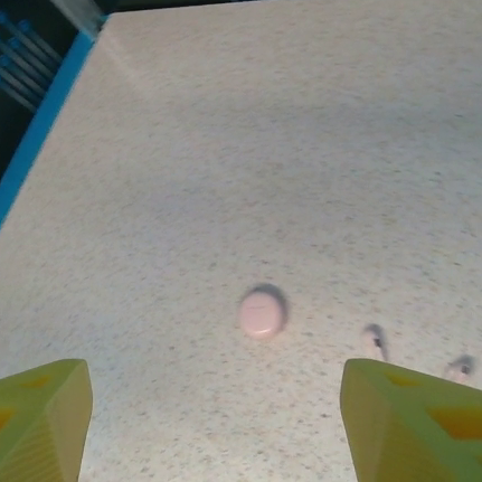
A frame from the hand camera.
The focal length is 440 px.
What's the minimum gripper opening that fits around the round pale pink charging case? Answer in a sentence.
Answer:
The round pale pink charging case is approximately 1.8 inches in width.
